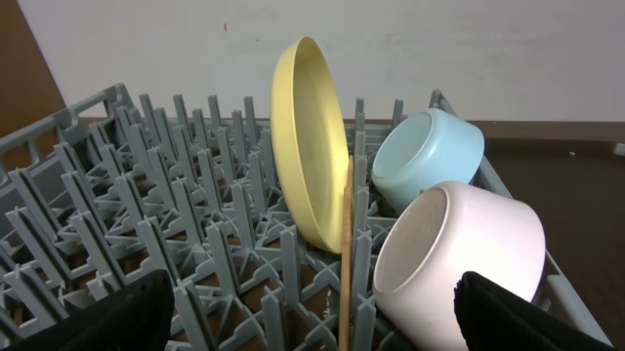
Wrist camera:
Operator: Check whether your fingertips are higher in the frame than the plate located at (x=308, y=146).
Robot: no
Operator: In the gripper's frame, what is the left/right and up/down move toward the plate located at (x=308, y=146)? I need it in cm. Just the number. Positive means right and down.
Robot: -0.6, 3.7
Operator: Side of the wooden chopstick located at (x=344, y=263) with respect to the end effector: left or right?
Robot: right
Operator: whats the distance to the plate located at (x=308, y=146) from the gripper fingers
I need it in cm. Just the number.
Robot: 21.9
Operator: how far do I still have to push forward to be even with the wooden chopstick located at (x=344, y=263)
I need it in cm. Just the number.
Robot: 12.0
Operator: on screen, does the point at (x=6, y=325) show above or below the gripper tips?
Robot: below
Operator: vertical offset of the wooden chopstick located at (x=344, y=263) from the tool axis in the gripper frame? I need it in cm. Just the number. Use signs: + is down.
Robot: 9.7
